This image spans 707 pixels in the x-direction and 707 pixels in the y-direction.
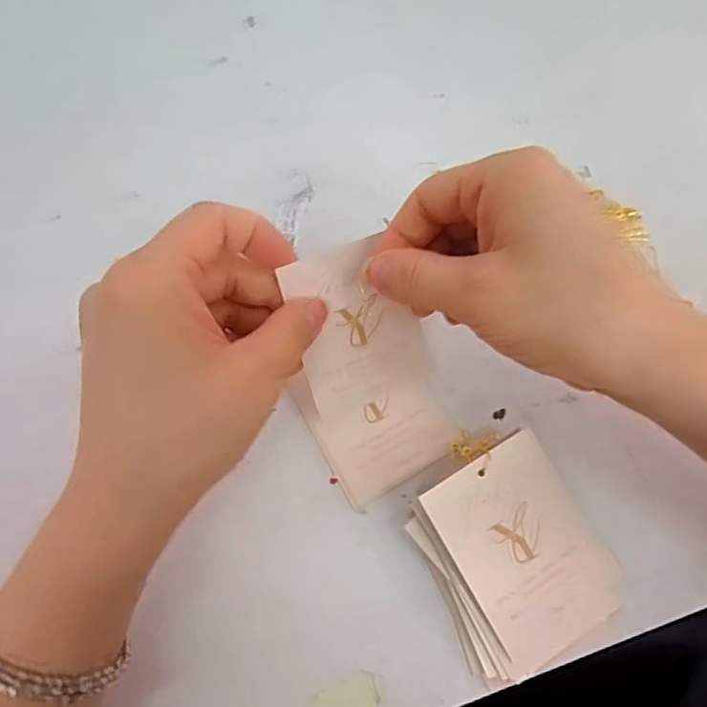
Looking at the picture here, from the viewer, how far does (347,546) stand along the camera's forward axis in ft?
0.837

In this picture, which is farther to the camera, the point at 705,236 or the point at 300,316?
the point at 705,236

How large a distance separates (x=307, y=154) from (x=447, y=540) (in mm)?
237

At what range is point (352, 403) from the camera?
10.50 inches

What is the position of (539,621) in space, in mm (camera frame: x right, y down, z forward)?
(80, 115, 233)

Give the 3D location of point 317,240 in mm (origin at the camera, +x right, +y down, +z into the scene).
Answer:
(-20, -64, 308)

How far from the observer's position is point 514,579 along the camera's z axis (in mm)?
234

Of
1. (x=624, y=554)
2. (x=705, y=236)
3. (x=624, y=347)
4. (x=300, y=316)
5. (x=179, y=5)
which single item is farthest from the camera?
(x=179, y=5)

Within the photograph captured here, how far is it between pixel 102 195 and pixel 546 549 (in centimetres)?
31.2

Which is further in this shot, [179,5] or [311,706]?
[179,5]

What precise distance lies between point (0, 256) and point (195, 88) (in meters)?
0.159

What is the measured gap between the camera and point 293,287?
228 millimetres

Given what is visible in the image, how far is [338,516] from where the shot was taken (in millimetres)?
259

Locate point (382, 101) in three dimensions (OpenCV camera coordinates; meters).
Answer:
(0.019, -0.160, 0.345)

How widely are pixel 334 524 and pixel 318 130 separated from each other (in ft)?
0.769

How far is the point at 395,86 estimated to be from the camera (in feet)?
1.143

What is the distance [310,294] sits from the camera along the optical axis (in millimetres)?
232

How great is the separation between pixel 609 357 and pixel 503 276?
4.1 centimetres

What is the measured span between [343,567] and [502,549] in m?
0.073

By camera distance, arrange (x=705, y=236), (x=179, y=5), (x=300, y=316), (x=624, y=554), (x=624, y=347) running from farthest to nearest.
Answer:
1. (x=179, y=5)
2. (x=705, y=236)
3. (x=624, y=554)
4. (x=300, y=316)
5. (x=624, y=347)

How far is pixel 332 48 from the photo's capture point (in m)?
0.359

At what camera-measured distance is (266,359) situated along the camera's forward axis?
7.63 inches
